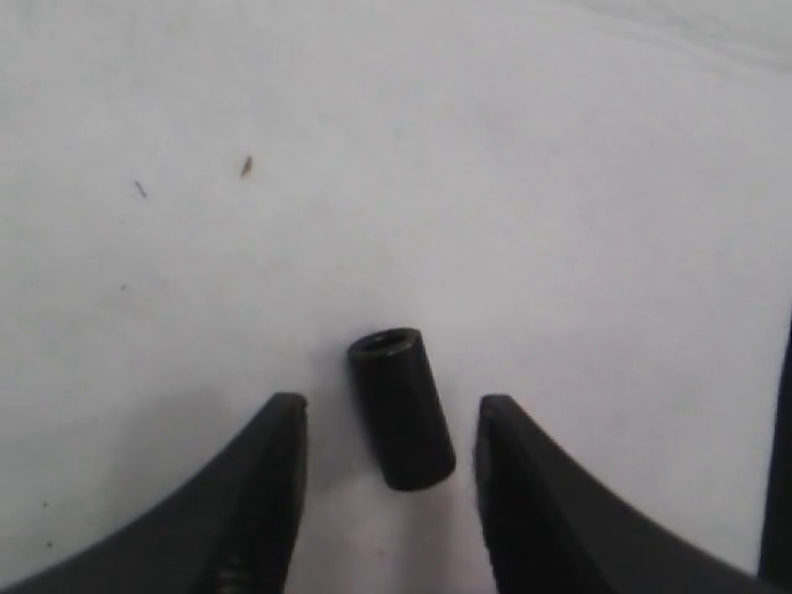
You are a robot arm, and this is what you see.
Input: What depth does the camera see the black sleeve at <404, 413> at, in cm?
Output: 14.1 centimetres
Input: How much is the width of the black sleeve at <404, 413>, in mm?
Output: 20 millimetres
